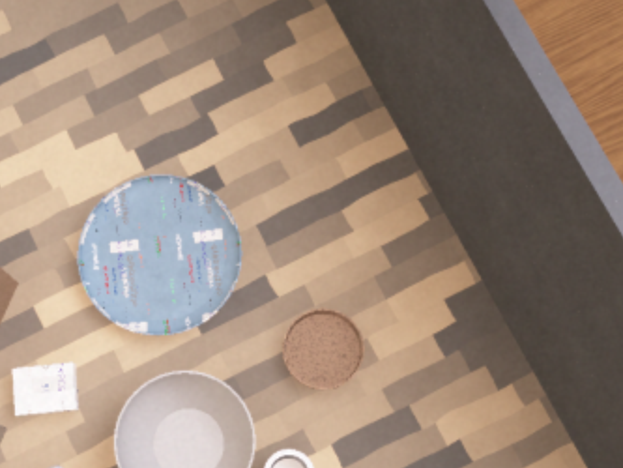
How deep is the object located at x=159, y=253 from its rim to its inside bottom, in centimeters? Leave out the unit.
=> 1.6
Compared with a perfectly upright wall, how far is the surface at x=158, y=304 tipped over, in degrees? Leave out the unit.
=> 90
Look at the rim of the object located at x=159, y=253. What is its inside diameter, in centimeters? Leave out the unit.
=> 17.7
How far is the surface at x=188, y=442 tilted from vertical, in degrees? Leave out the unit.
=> 90
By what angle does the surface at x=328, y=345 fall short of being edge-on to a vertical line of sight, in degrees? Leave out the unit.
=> 90
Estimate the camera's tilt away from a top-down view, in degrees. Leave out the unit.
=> 15
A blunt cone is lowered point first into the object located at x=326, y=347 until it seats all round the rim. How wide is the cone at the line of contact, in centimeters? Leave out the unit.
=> 8.3
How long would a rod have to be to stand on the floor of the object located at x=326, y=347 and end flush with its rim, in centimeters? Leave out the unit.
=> 1.7
